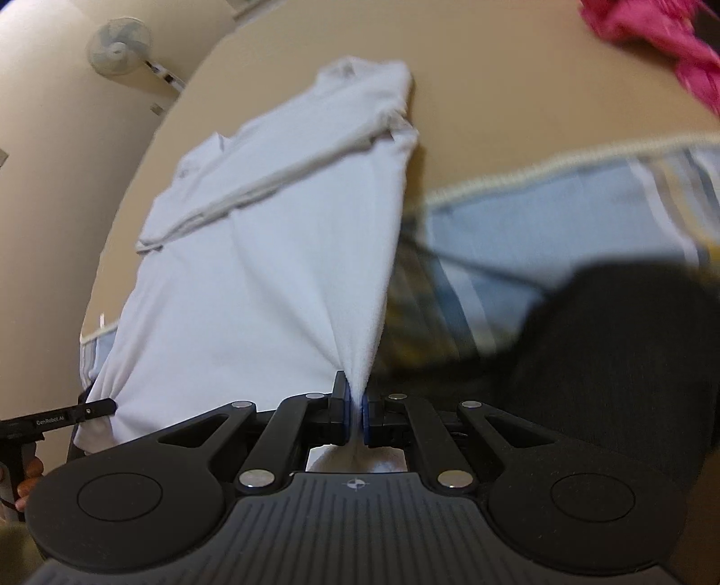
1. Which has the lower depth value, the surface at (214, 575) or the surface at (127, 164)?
the surface at (214, 575)
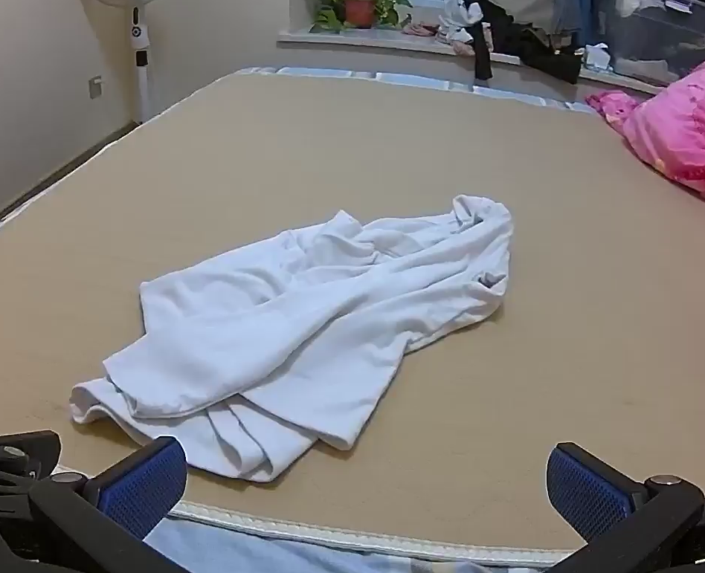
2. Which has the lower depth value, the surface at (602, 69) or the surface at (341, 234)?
the surface at (341, 234)
